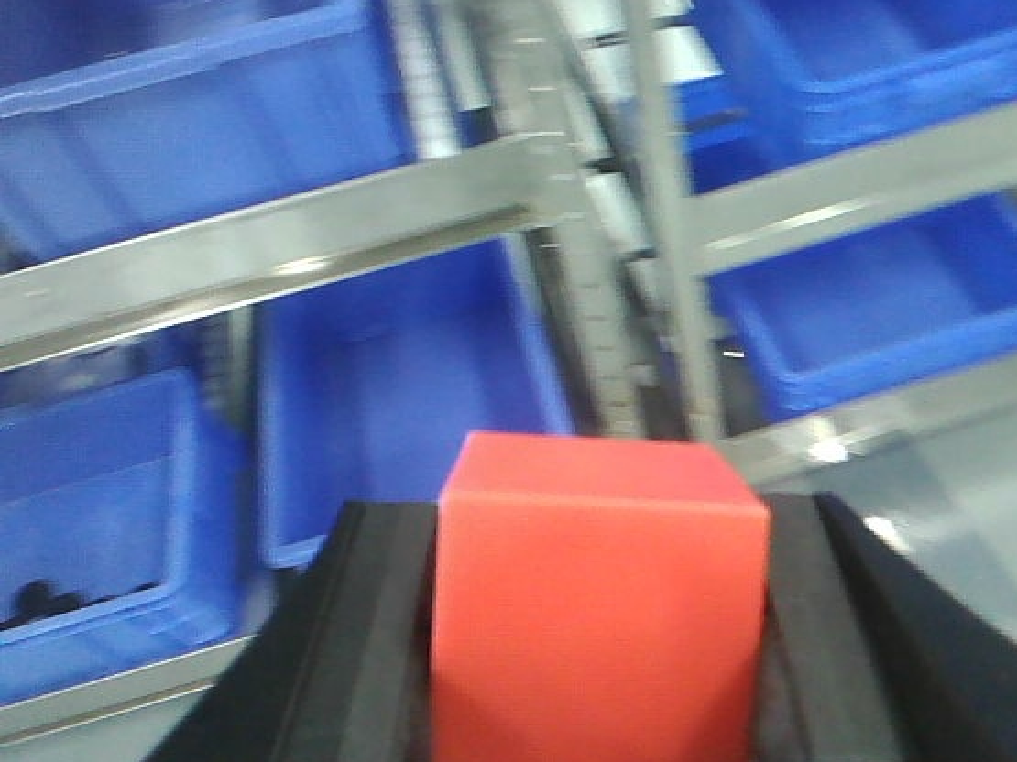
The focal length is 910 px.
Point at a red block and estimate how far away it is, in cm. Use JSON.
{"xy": [600, 563], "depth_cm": 8.6}
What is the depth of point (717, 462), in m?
0.107
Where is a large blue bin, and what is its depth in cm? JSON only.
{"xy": [193, 74], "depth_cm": 67.7}
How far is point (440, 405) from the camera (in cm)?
123.2
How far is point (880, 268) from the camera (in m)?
1.182
